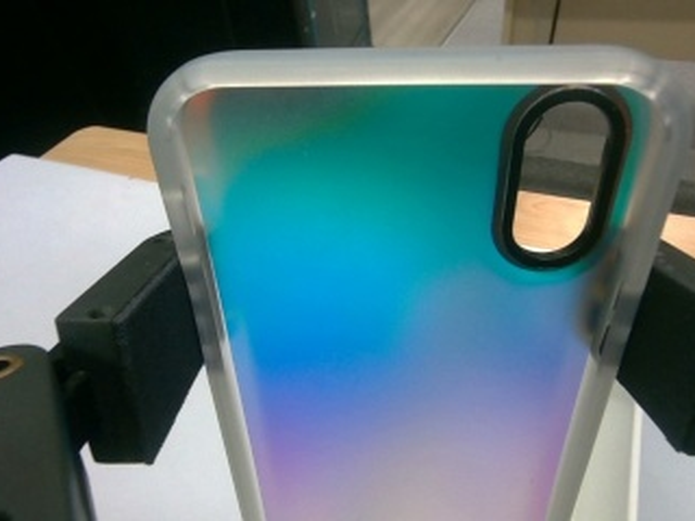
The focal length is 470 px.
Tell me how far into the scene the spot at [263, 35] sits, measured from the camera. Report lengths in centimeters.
136.8 cm
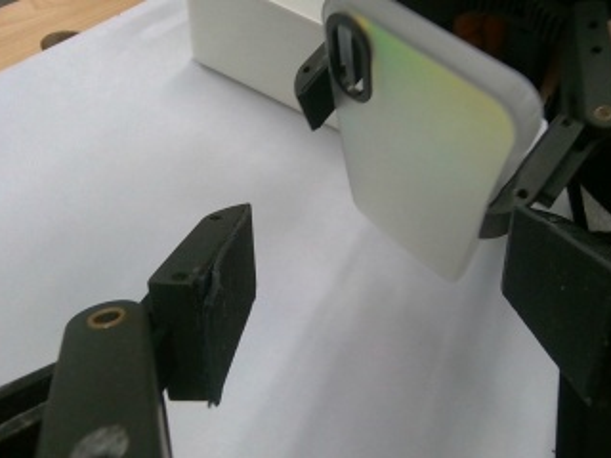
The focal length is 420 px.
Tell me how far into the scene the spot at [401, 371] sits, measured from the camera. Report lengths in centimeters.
26.8 cm
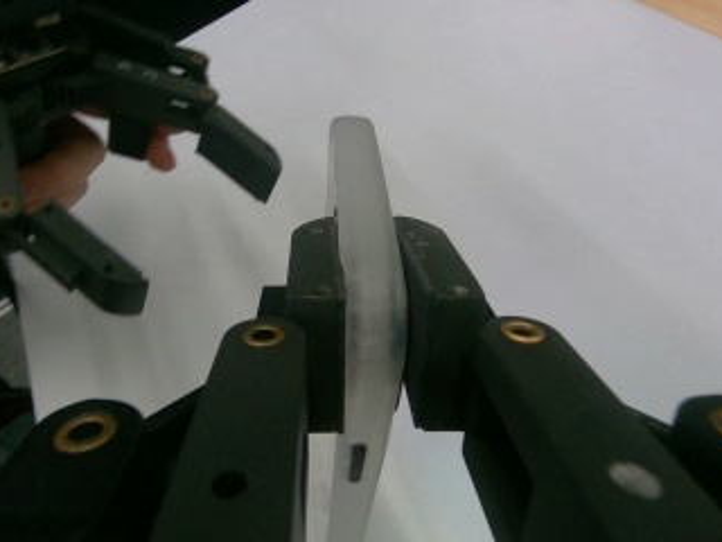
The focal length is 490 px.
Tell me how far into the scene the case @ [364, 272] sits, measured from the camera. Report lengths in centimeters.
9.3 cm
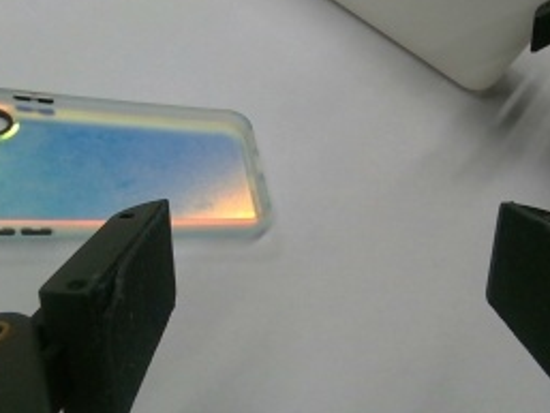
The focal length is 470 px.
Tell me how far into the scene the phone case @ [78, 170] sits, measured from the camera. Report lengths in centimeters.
21.0 cm
